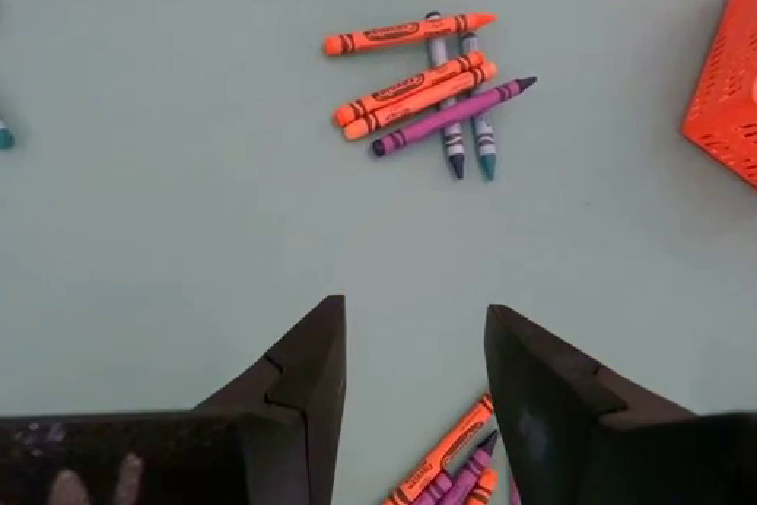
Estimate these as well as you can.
From the wrist camera, does the purple-pink crayon at pixel (464, 482) show up left or right of the gripper?
right
how to center the jaws on the blue-grey crayon at pixel (454, 152)? left or right, up or down, how much
right: 3.0 cm / up: 1.5 cm
From the tips of the fingers, how far forward along the approach axis is the orange crayon at pixel (406, 108)?
14.8 cm
Estimate how much forward motion is left before the fingertips come level with the purple-pink crayon at pixel (464, 482).
7.0 cm
